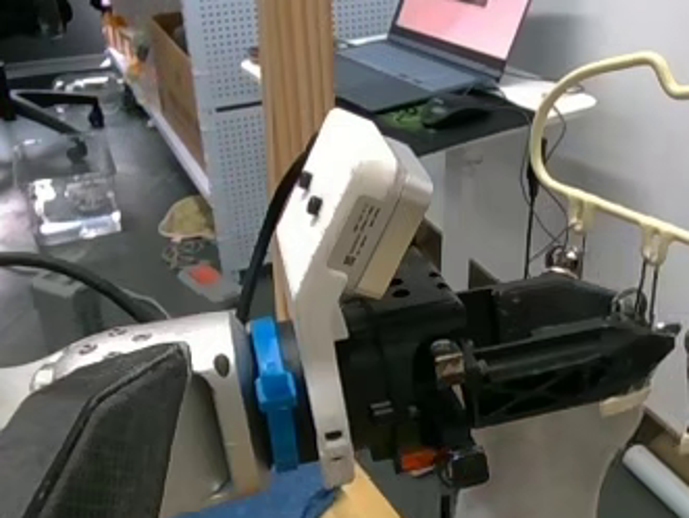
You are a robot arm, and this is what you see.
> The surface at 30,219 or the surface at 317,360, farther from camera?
the surface at 30,219
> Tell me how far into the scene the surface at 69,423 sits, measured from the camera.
approximately 3.0 in
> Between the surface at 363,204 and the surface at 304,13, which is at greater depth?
the surface at 304,13
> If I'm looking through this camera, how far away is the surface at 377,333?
approximately 9.9 in
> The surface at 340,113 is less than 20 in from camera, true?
yes
